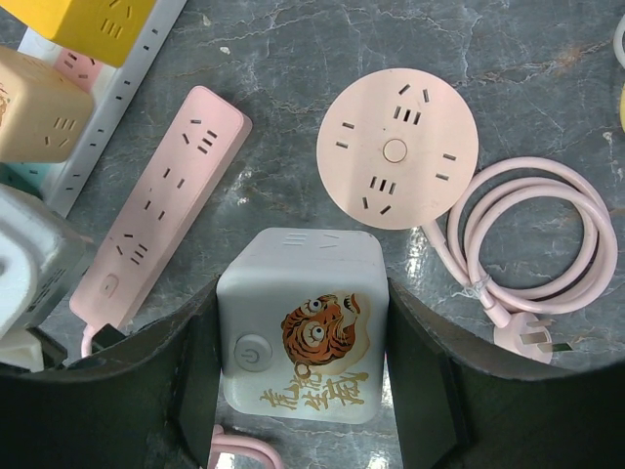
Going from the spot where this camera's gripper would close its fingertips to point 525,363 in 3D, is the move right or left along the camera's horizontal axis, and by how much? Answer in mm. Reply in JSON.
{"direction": "right", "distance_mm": 42}

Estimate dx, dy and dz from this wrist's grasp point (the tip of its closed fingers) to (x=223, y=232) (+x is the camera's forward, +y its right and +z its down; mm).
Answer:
(150, -66, -23)

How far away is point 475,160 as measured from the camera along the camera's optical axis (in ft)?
0.761

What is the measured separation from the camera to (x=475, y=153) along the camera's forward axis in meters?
0.232

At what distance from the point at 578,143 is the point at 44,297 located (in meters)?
0.306

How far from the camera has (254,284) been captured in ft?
0.397

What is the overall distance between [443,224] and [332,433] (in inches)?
7.37

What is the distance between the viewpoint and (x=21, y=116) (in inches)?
8.72

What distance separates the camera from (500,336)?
24.9 centimetres

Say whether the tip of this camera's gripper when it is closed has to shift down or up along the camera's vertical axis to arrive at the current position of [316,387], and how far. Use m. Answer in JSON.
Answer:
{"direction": "down", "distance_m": 0.030}

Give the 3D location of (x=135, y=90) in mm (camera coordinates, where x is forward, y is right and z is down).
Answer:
(292, -135, -112)

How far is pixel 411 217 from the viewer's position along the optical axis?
0.244 meters

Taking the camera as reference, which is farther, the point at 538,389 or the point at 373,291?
the point at 373,291

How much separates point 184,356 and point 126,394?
0.027 m

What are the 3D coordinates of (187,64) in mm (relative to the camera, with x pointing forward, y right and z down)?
(285, -92, -128)

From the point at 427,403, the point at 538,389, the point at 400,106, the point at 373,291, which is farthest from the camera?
the point at 400,106

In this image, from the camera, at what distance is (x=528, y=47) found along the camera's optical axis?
24.4 cm

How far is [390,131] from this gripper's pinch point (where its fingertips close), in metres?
0.134

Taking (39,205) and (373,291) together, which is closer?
(373,291)

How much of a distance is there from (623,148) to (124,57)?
33.5cm

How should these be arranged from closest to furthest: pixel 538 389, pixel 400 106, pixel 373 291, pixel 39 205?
pixel 538 389 < pixel 373 291 < pixel 39 205 < pixel 400 106

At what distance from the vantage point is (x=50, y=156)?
26.1 cm

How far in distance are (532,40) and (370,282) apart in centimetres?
22.5

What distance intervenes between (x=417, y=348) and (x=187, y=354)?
5.5cm

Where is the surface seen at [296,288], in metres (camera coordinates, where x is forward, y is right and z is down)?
(0.120, -0.004, 0.017)

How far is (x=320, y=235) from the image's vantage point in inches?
6.20

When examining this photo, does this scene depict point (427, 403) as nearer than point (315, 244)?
Yes
